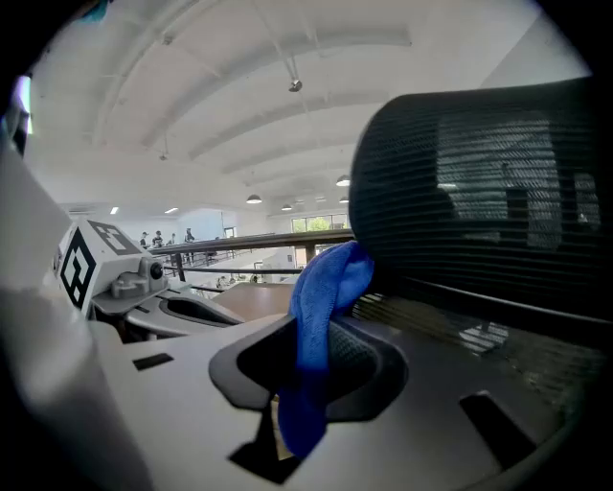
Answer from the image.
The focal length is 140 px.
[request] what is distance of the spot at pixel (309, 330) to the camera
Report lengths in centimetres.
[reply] 9.5 cm
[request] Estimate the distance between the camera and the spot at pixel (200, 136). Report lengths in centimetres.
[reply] 271.2 cm
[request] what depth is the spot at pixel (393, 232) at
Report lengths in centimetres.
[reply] 8.7 cm
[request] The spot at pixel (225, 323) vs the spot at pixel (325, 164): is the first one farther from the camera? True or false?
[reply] False
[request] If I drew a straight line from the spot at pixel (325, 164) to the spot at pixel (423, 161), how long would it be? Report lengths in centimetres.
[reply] 556.6 cm
